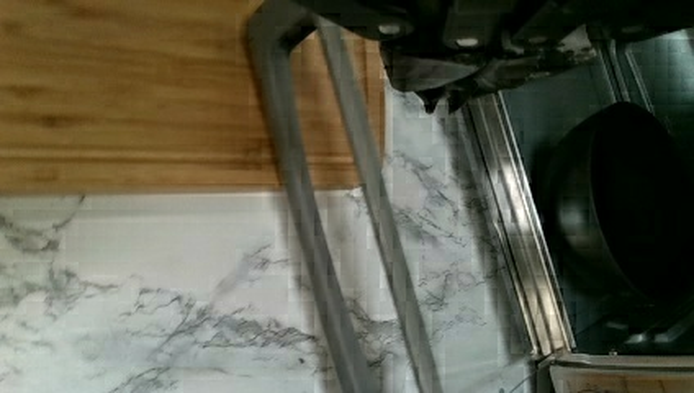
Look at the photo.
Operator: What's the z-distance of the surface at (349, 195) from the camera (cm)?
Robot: The camera is 37.5 cm from the surface at (349, 195).
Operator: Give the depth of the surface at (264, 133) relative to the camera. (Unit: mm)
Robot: Looks like 328 mm.
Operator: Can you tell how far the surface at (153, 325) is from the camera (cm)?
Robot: It's roughly 28.5 cm from the lens.
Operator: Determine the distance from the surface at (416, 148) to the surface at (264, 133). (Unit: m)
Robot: The distance is about 0.144 m.
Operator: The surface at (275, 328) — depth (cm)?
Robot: The camera is 32.3 cm from the surface at (275, 328).
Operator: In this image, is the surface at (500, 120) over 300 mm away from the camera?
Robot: yep
